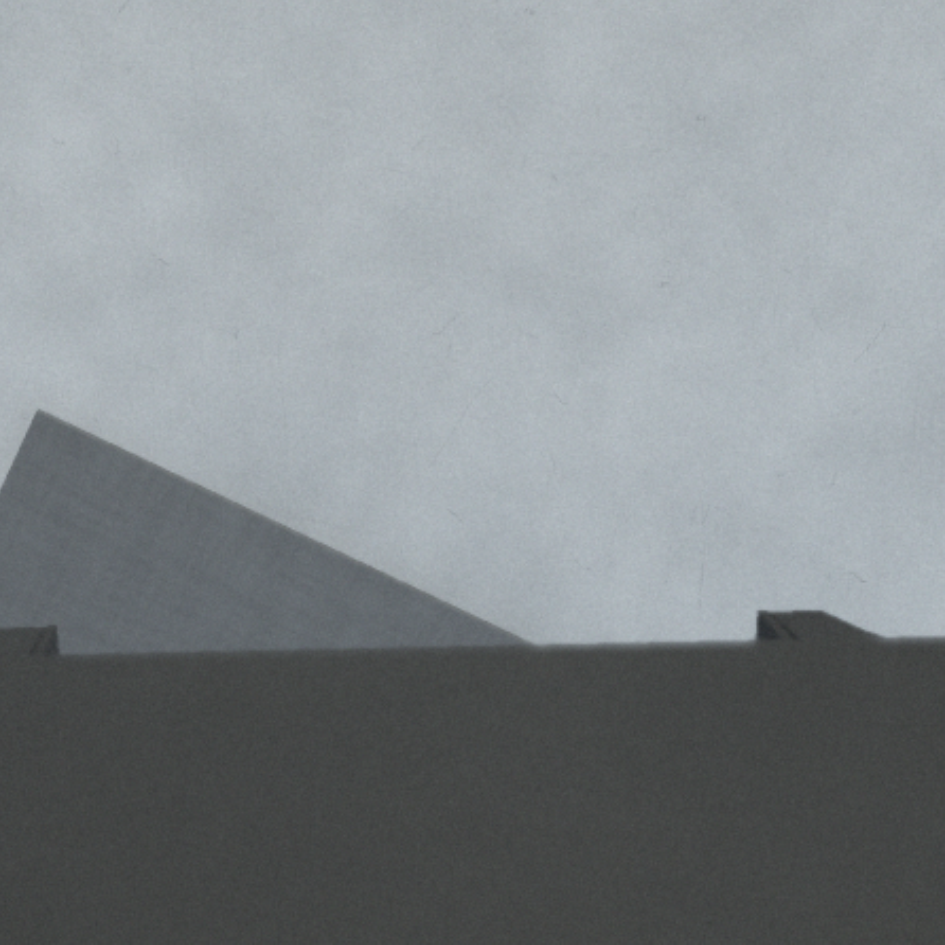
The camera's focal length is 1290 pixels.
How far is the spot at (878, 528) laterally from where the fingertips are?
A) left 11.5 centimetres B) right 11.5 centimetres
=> B) right 11.5 centimetres
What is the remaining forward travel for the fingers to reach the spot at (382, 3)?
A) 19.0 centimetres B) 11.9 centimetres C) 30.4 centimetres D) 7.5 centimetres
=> B) 11.9 centimetres
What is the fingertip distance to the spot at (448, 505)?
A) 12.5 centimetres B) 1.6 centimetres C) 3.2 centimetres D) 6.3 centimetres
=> A) 12.5 centimetres
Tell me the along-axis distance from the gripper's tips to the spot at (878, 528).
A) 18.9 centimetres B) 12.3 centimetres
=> B) 12.3 centimetres
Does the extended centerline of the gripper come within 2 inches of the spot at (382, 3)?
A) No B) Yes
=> A) No
